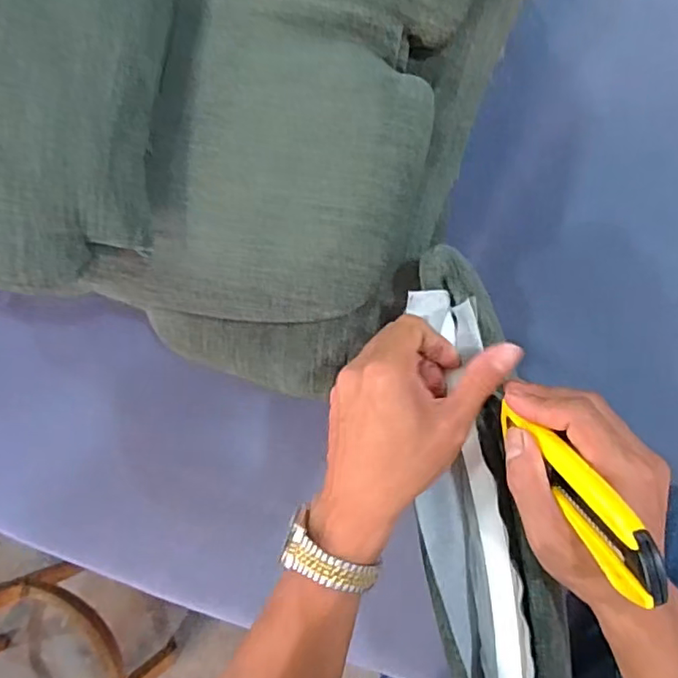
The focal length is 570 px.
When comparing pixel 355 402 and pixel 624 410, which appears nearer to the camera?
pixel 355 402

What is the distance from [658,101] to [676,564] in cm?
41.9

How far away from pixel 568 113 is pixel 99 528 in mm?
636

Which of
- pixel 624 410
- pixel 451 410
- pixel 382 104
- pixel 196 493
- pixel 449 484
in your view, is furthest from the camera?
pixel 196 493

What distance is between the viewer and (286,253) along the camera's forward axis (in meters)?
0.413

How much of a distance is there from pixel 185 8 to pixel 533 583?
18.82 inches

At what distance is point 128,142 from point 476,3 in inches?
11.19

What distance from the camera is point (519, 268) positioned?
0.563m

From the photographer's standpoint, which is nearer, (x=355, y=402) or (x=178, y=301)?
(x=355, y=402)

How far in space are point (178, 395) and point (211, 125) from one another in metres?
0.276

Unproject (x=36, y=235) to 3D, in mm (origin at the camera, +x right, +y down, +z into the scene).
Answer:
(-187, -62, 403)

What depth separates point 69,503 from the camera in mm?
637

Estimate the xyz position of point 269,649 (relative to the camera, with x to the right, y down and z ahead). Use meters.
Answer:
(-0.037, 0.172, 0.307)

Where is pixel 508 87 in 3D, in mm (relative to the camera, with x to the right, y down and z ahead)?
(170, -243, 574)

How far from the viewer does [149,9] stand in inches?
17.40

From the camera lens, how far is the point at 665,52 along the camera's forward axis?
0.529 meters

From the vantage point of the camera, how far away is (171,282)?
1.455 feet

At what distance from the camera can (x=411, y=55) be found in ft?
1.520

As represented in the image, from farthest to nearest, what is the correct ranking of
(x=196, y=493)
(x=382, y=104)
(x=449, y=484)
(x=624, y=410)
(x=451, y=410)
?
(x=196, y=493) → (x=624, y=410) → (x=382, y=104) → (x=449, y=484) → (x=451, y=410)

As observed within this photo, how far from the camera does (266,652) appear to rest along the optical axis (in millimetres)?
307

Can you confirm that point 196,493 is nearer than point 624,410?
No

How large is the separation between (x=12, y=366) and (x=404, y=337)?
484 millimetres

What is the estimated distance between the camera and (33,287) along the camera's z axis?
0.407 m
